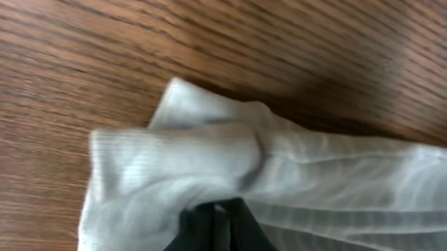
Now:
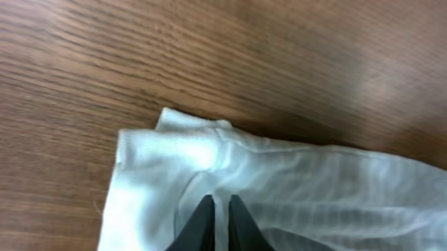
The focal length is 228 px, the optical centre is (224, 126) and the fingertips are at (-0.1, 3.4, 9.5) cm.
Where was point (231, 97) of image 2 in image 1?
[268, 60]
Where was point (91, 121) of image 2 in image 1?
[61, 92]
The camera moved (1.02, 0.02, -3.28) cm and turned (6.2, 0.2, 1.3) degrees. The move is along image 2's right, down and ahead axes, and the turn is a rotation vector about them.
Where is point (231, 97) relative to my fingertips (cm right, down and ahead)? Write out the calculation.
Same point in image 1: (268, 60)
Lens distortion: small
Corrected for the turn = (268, 60) rotated by (-6.2, -0.2, -1.3) degrees = (265, 85)
Parallax in x = 265 - 231 = 34 px
Pixels from centre = 265 - 224 = 41 px
Depth = (focal length · move right - pixels from centre · move ahead) / parallax = (228 · 1.02 - 41 · (-3.28)) / 34 = (232.56 - (-134.48)) / 34 = 367.04 / 34 = 10.8 cm
Right of the camera = (x - centre x) · depth / focal length = (231 - 224) · 10.8 / 228 = 0.3 cm
Down from the camera = (y - centre y) · depth / focal length = (97 - 126) · 10.8 / 228 = -1.4 cm
Offset = (right, down, depth) - fingertips = (0.3, -1.4, 10.8) - (-0.1, 3.4, 9.5) = (0.4, -4.8, 1.3) cm
Between the fingers? no
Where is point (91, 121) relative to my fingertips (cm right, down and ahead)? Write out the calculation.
Same point in image 1: (61, 92)
Lens distortion: small
Corrected for the turn = (61, 92) rotated by (-6.2, -0.2, -1.3) degrees = (61, 121)
Parallax in x = 61 - 91 = -30 px
Pixels from centre = 61 - 224 = -163 px
Depth = (focal length · move right - pixels from centre · move ahead) / parallax = (228 · 1.02 - (-163) · (-3.28)) / (-30) = (232.56 - 534.64) / (-30) = -302.08 / (-30) = 10.1 cm
Right of the camera = (x - centre x) · depth / focal length = (91 - 224) · 10.1 / 228 = -5.9 cm
Down from the camera = (y - centre y) · depth / focal length = (121 - 126) · 10.1 / 228 = -0.2 cm
Offset = (right, down, depth) - fingertips = (-5.9, -0.2, 10.1) - (-0.1, 3.4, 9.5) = (-5.8, -3.6, 0.6) cm
Between the fingers? no
